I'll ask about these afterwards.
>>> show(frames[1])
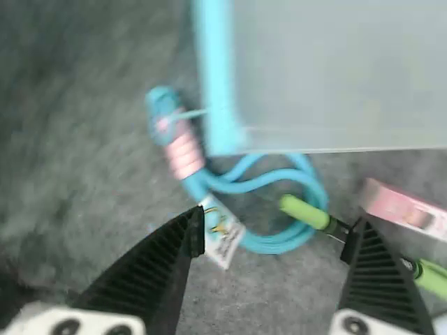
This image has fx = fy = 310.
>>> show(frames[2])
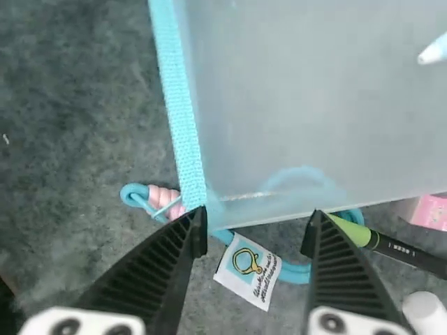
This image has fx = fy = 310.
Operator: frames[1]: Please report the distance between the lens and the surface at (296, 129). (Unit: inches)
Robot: 6.4
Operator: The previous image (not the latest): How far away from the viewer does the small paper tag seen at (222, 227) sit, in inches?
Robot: 6.8
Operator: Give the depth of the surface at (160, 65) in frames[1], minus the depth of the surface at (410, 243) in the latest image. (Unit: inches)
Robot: -1.0
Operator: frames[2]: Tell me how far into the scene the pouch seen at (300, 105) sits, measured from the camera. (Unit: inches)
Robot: 5.9
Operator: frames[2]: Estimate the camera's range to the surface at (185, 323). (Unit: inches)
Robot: 6.9
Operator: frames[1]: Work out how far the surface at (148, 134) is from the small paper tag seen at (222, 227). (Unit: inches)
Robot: 2.5
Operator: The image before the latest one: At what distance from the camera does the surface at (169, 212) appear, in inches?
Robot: 6.8
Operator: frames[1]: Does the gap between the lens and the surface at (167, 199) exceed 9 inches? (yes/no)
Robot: No.
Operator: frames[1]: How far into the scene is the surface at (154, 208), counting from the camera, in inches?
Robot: 6.8
